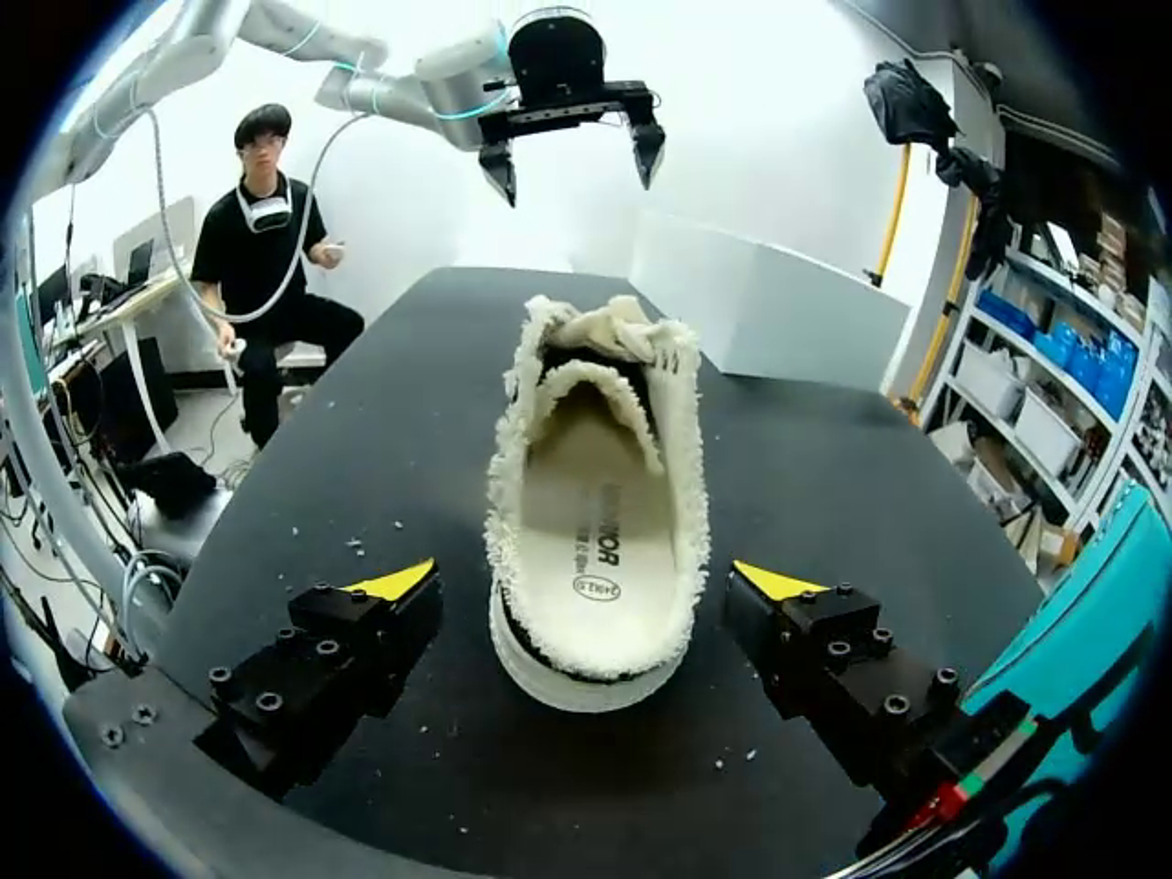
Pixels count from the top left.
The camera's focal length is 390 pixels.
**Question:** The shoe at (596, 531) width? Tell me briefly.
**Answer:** About 2.9 inches, judging by the image.

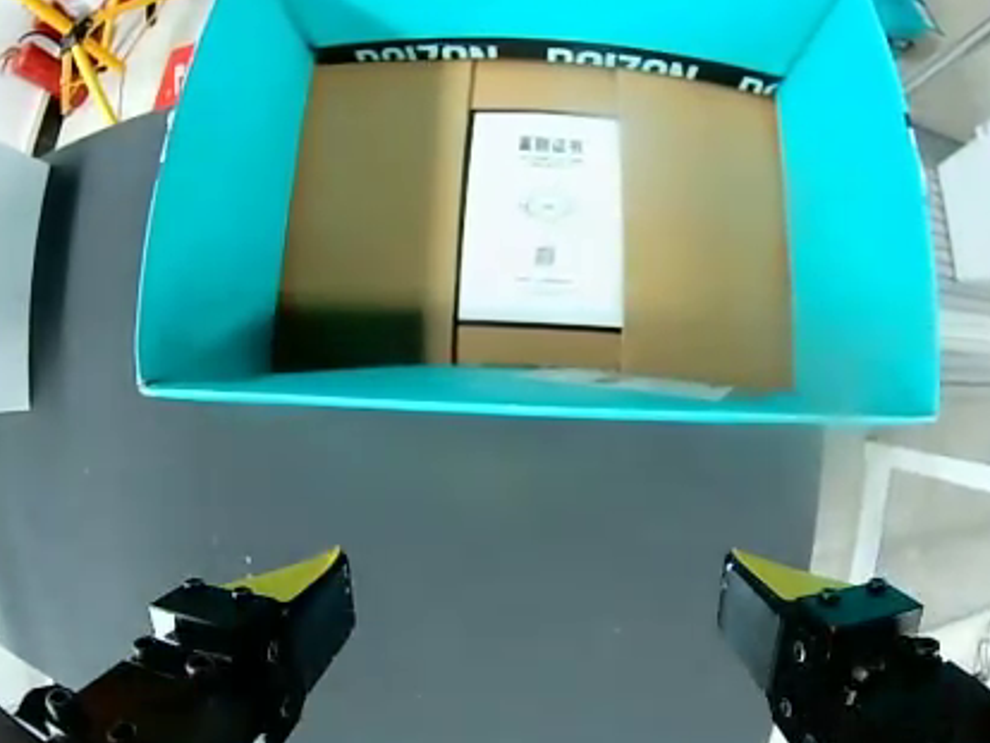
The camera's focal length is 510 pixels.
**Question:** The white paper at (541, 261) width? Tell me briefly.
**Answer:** About 4.4 inches, judging by the image.

